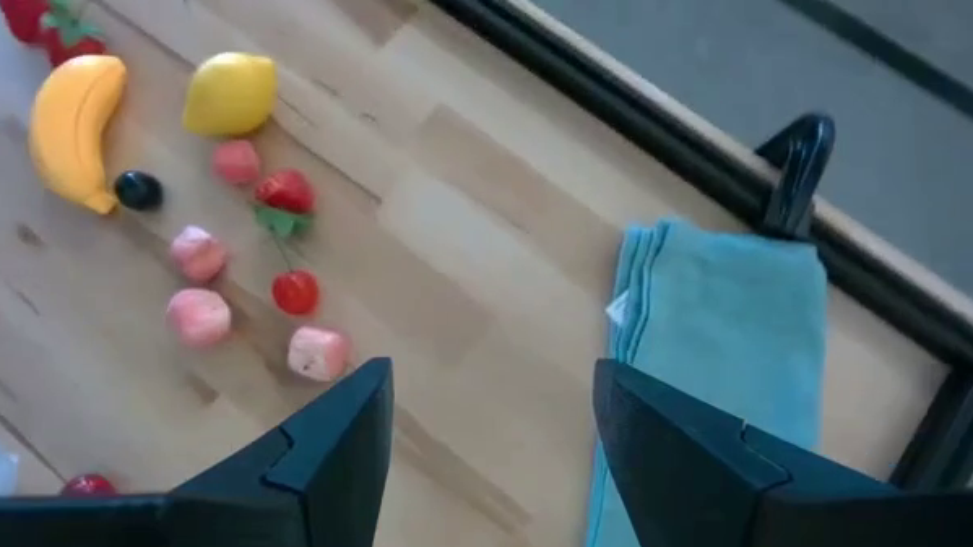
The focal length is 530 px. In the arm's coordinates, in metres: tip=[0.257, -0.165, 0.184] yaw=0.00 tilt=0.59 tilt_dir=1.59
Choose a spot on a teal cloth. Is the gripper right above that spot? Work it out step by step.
Teal cloth: at (707, 348)
Where the gripper would land: (481, 401)
Error right in the picture ≈ 0.127 m
Error up in the picture ≈ 0.030 m
Picture right, in the arm's axes = (cos(yaw), sin(yaw)) = (cos(0.00), sin(0.00)) = (1.000, 0.000)
Picture up, in the arm's axes = (-sin(yaw), cos(yaw)) = (0.000, 1.000)
Move = error right · picture right + error up · picture up = 0.127 · (1.000, 0.000) + 0.030 · (0.000, 1.000) = (0.127, 0.030) m
Target = tip + move = (0.257, -0.165) + (0.127, 0.030) = (0.384, -0.135) m
Distance to move = √(0.127² + 0.030²) = 0.130 m
Lined up (within 0.02 m)? 0.130 ≥ 0.02, so no
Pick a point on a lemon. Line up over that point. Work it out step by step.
Lemon: at (229, 91)
Where the gripper would land: (481, 401)
Error right in the picture ≈ -0.141 m
Error up in the picture ≈ 0.169 m
Picture right, in the arm's axes = (cos(yaw), sin(yaw)) = (cos(0.00), sin(0.00)) = (1.000, 0.000)
Picture up, in the arm's axes = (-sin(yaw), cos(yaw)) = (0.000, 1.000)
Move = error right · picture right + error up · picture up = -0.141 · (1.000, 0.000) + 0.169 · (0.000, 1.000) = (-0.141, 0.169) m
Target = tip + move = (0.257, -0.165) + (-0.141, 0.169) = (0.116, 0.004) m
Distance to move = √((-0.141)² + 0.169²) = 0.220 m
Lined up before the move (within 0.02 m)? 0.220 ≥ 0.02, so no
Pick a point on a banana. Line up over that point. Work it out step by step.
Banana: at (75, 107)
Where the gripper would land: (481, 401)
Error right in the picture ≈ -0.233 m
Error up in the picture ≈ 0.163 m
Picture right, in the arm's axes = (cos(yaw), sin(yaw)) = (cos(0.00), sin(0.00)) = (1.000, 0.000)
Picture up, in the arm's axes = (-sin(yaw), cos(yaw)) = (0.000, 1.000)
Move = error right · picture right + error up · picture up = -0.233 · (1.000, 0.000) + 0.163 · (0.000, 1.000) = (-0.233, 0.163) m
Target = tip + move = (0.257, -0.165) + (-0.233, 0.163) = (0.024, -0.002) m
Distance to move = √((-0.233)² + 0.163²) = 0.284 m
Lined up before the move (within 0.02 m)? 0.284 ≥ 0.02, so no
